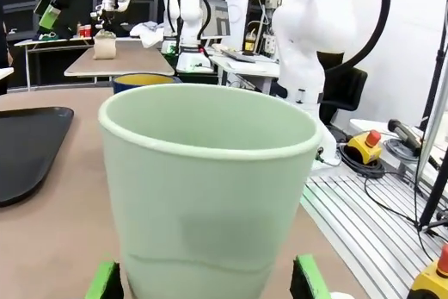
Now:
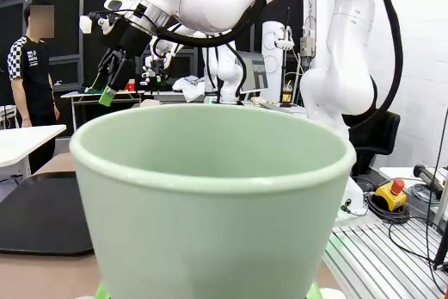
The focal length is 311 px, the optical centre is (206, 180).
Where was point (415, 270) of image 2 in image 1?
[396, 229]
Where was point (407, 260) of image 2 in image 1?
[386, 218]
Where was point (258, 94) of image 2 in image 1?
[219, 41]
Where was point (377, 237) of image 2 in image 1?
[352, 191]
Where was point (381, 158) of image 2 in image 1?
[345, 114]
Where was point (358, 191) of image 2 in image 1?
[330, 140]
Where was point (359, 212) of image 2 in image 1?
[331, 162]
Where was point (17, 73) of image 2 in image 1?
out of view
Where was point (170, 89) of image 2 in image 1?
[127, 34]
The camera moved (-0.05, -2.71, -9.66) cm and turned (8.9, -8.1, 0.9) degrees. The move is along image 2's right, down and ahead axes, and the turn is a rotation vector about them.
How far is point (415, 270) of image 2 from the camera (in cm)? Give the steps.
Match in image 1: (396, 229)
Lens distortion: too large to triangulate
Estimated depth ≈ 58.3 cm
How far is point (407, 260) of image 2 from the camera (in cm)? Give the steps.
Match in image 1: (386, 218)
Lens distortion: too large to triangulate
Estimated depth ≈ 62.2 cm
